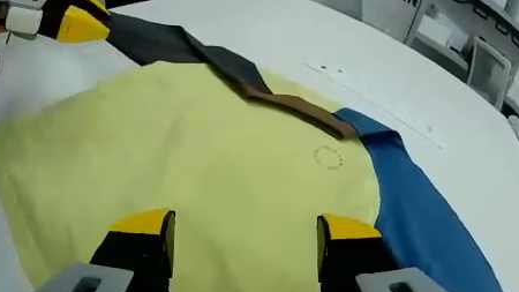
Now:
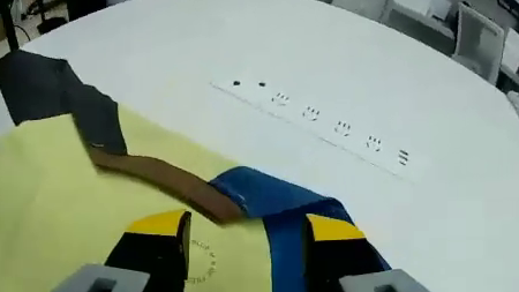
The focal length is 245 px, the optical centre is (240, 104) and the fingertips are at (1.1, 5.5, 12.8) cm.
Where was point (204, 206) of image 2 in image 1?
[333, 126]
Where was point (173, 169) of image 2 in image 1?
[309, 104]
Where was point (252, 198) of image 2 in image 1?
[359, 124]
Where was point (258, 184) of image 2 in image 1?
[359, 117]
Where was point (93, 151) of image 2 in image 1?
[243, 88]
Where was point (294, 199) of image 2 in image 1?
[379, 127]
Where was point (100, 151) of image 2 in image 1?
[251, 89]
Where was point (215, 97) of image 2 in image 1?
[311, 72]
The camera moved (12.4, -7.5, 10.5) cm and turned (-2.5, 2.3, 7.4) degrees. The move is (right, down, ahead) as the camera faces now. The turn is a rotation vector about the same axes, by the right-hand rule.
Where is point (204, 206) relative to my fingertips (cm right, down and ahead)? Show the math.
In image 1: (333, 126)
Lens distortion: too large to triangulate
Depth by eye ~ 17.0 cm
Right of the camera ~ -2.6 cm
Down from the camera ~ 7.6 cm
Offset = (right, down, depth) - fingertips = (-2.6, 7.6, 17.0) - (1.1, 5.5, 12.8) = (-3.7, 2.1, 4.2) cm
Would the fingertips close on that exact spot? no
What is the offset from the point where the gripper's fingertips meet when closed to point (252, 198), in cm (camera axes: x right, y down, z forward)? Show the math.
In image 1: (359, 124)
Lens distortion: large, but it mostly cancels out here
Corrected for the turn = (359, 124) rotated by (2.5, -2.3, -7.4) degrees = (348, 98)
Shift in y = 98 - 198 = -100 px
Pixels from centre = 98 - 104 = -6 px
Depth = (focal length * move down - pixels from centre * move ahead) / shift = (245 * (-7.5) - (-6) * 10.5) / (-100) = (-1837.5 - (-63)) / (-100) = -1774.5 / (-100) = 17.7 cm
Right of the camera ~ 1.0 cm
Down from the camera ~ 7.2 cm
Offset = (right, down, depth) - fingertips = (1.0, 7.2, 17.7) - (1.1, 5.5, 12.8) = (-0.1, 1.7, 4.9) cm
Would the fingertips close on that exact spot? no
